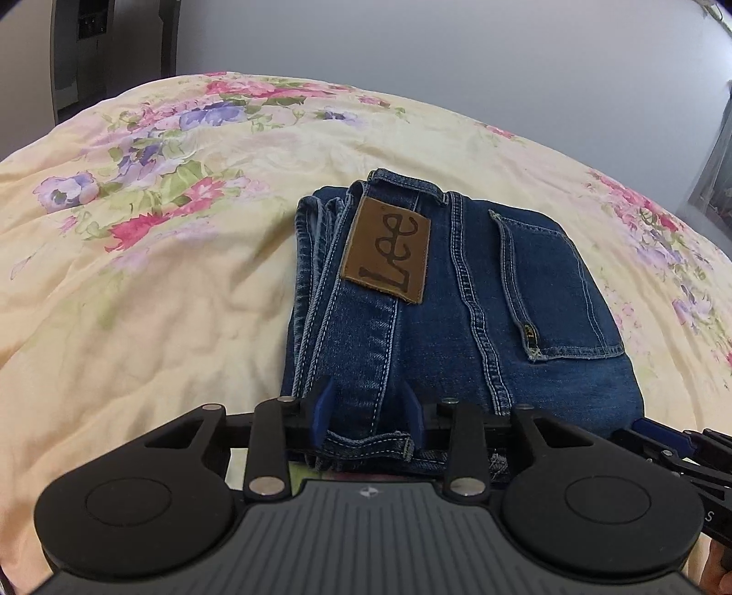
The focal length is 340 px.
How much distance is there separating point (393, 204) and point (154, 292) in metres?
0.171

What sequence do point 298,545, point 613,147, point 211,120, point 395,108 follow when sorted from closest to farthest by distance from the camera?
point 298,545
point 211,120
point 395,108
point 613,147

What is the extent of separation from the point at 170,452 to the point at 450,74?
183.5 centimetres

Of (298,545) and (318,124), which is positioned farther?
(318,124)

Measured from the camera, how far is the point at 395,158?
15.00 inches

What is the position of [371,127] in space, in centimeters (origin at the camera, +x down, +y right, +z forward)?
(-26.0, 0.6, 45.3)

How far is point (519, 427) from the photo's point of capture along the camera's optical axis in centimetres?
8.4

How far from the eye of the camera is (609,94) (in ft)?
3.923

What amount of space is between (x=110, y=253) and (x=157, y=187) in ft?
0.338

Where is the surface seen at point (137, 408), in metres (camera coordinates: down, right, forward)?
(0.051, -0.113, 0.134)

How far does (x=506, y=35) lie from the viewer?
116.9cm

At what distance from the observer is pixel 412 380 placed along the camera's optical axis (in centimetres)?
15.1

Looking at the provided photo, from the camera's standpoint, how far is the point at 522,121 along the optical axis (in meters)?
1.452

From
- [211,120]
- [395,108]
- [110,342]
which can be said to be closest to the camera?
[110,342]

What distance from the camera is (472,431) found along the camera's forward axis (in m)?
0.083

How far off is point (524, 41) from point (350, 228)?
1.748 m

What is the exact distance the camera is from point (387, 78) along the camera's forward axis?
1.470 m

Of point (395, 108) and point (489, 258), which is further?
point (395, 108)

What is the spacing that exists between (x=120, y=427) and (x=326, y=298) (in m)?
0.128

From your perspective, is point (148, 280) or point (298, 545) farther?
point (148, 280)

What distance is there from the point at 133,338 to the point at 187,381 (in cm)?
3.9

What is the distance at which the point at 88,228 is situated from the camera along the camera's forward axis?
0.701 ft

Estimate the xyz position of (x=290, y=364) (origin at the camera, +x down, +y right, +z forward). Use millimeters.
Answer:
(30, -40, 171)
